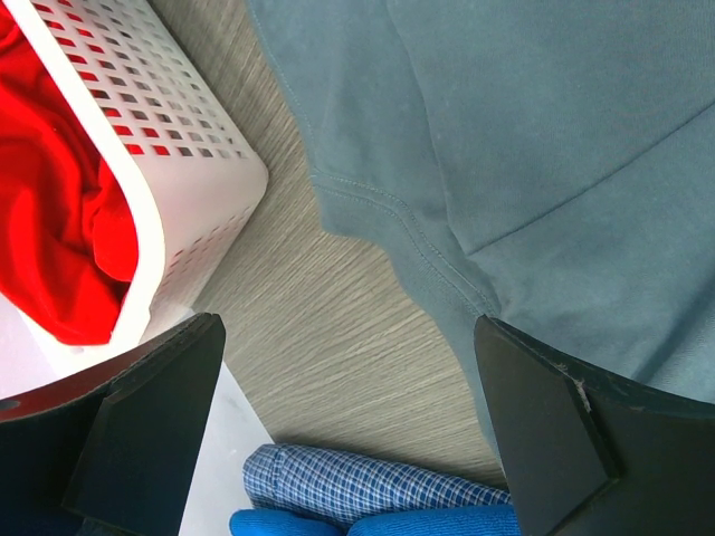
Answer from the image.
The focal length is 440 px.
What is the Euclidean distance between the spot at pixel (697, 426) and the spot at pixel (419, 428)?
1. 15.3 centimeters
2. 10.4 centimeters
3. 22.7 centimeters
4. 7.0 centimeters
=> 3.
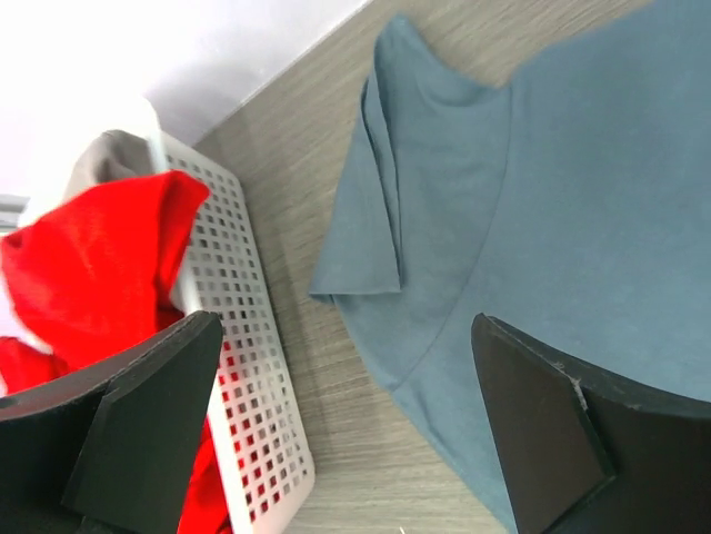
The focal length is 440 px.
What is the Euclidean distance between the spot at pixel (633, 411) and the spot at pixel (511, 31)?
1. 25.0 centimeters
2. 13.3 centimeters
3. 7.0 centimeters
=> 1.
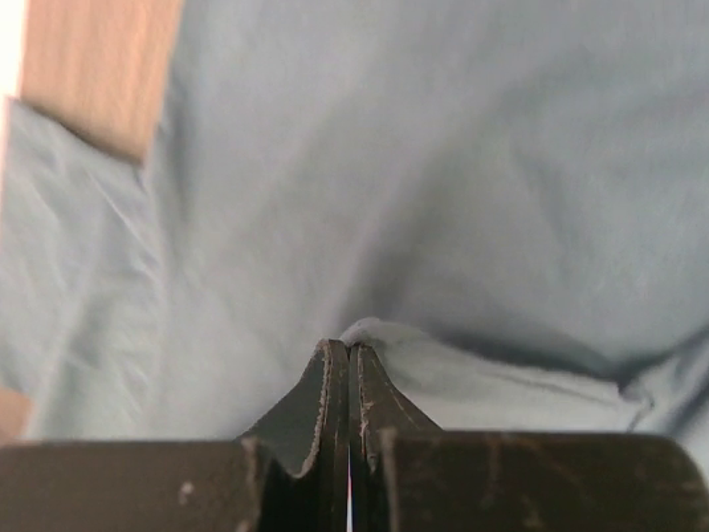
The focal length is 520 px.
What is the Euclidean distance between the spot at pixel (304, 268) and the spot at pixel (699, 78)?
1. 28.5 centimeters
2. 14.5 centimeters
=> 2.
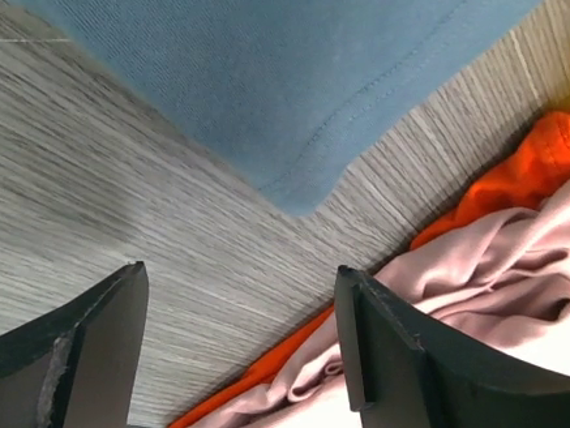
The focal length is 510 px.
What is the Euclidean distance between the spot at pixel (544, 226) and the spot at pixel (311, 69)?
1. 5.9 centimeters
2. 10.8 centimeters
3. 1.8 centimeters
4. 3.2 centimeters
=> 2.
